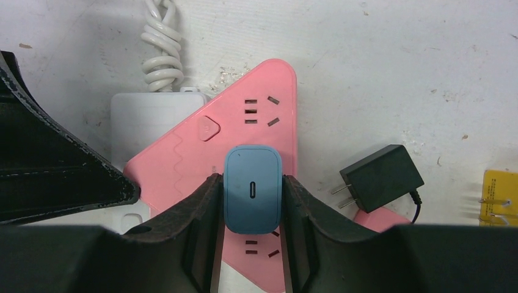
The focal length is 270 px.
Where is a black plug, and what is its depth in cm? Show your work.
Pixel: (382, 177)
Edge pixels: (358, 205), (419, 174)
Size in the image = √((419 - 358)² + (205 - 174)²) = 68 px
Physical size ≈ 5.0 cm
Depth = focal length × physical size / size in the image = 270 × 5.0 / 68 = 19.9 cm
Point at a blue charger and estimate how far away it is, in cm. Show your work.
Pixel: (252, 173)
Edge pixels: (252, 145), (252, 234)
Size in the image = 234 - 145 = 89 px
Physical size ≈ 4.5 cm
Depth = focal length × physical size / size in the image = 270 × 4.5 / 89 = 13.7 cm
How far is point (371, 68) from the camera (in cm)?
22.2
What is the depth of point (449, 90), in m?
0.218
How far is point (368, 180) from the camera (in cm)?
19.9
